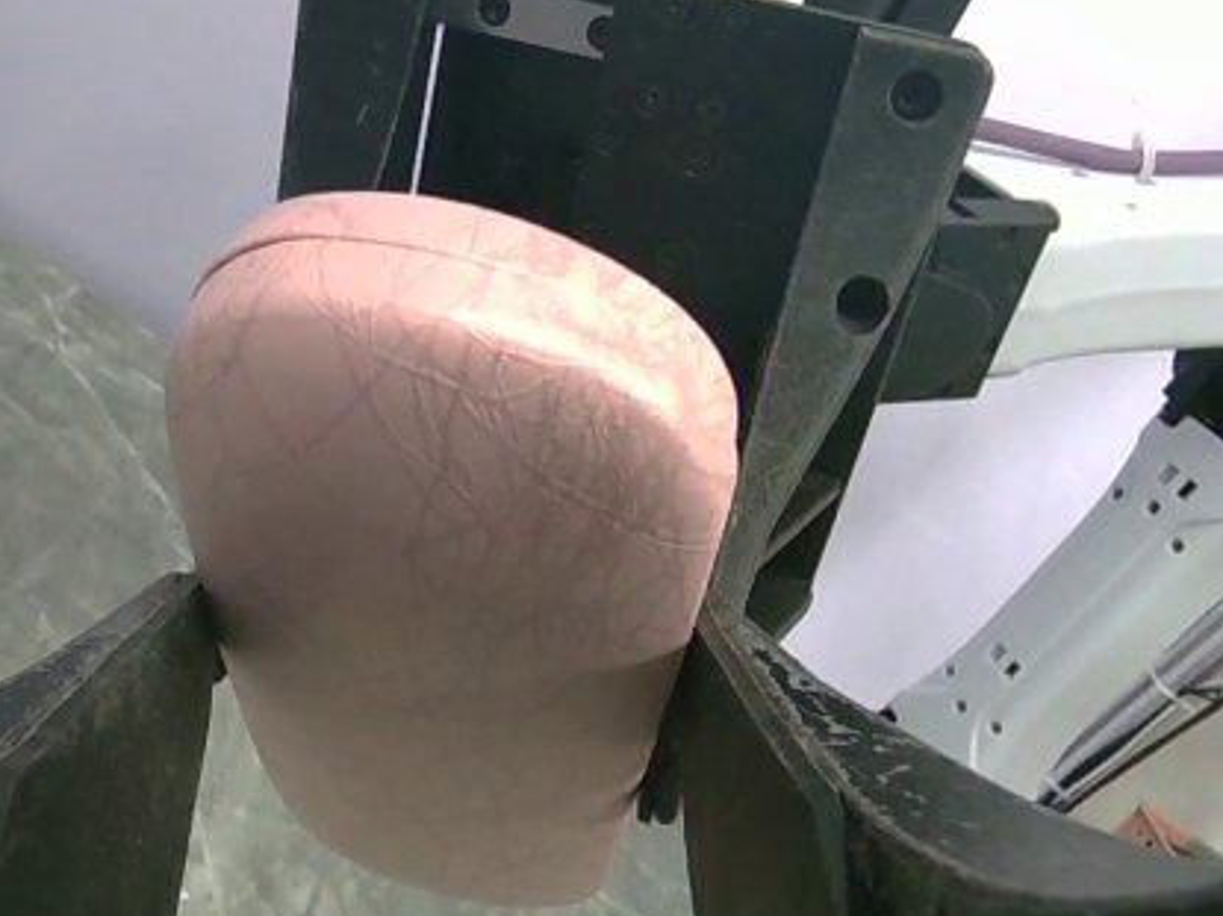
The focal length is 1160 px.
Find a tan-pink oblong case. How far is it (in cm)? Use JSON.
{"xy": [452, 434], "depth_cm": 10.8}
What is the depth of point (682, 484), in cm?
10.9
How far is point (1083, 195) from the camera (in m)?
0.333
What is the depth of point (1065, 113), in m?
0.688
